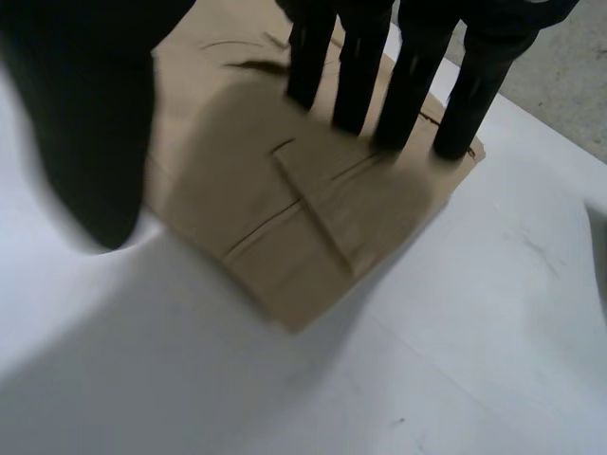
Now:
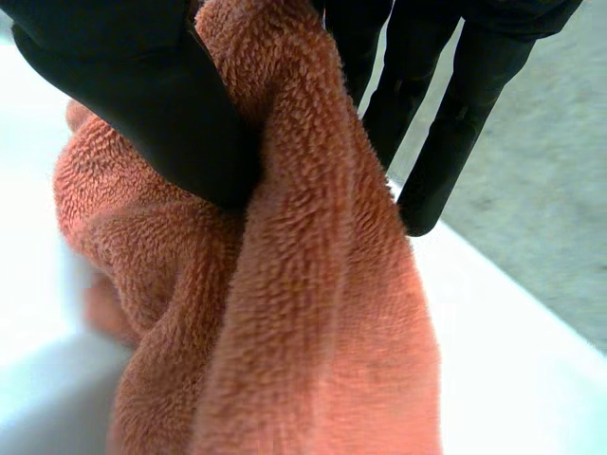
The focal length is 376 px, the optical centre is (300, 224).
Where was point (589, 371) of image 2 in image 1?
[568, 168]
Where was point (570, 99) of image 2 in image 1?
out of view
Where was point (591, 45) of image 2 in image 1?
out of view
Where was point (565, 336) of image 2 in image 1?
[549, 141]
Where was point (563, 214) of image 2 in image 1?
out of view
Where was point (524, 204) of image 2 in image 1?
out of view
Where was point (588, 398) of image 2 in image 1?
[555, 190]
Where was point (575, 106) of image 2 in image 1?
out of view
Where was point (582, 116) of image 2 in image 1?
out of view
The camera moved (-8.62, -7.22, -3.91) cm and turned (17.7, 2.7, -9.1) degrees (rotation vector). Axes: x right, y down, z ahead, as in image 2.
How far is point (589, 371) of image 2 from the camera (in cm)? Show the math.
Match in image 1: (568, 168)
Lens distortion: small
With the camera's turn undone = (568, 168) rotated by (-17.7, -2.7, 9.1) degrees = (543, 326)
Shift in x = 543 - 589 = -46 px
Pixels from centre = 543 - 300 = 243 px
Depth = (focal length * move right - pixels from centre * move ahead) / shift = (376 * (-8.62) - 243 * (-3.91)) / (-46) = (-3241.12 - (-950.13)) / (-46) = -2290.99 / (-46) = 49.8 cm
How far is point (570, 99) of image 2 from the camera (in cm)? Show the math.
Match in image 1: out of view, so can't triangulate
Estimated depth ≈ 57.8 cm
